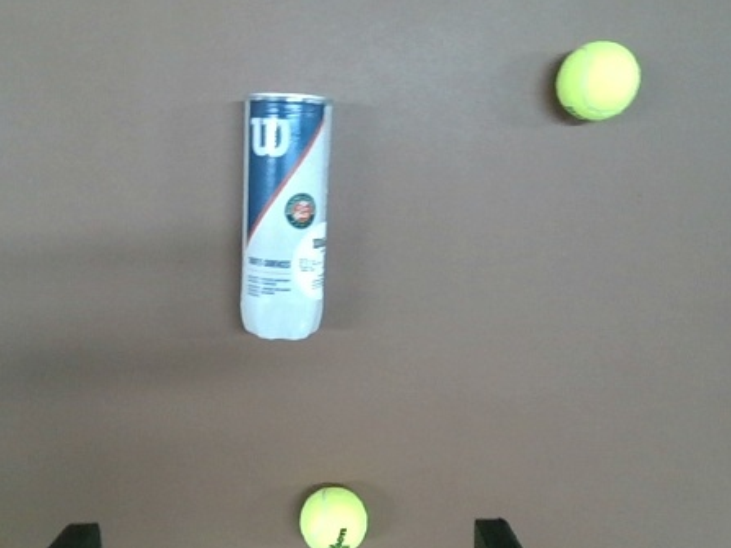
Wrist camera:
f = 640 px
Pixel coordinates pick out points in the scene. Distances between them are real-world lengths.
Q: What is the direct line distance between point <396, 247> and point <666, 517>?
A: Around 43.8 cm.
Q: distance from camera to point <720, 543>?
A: Around 72.5 cm.
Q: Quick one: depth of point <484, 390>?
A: Around 65.7 cm.
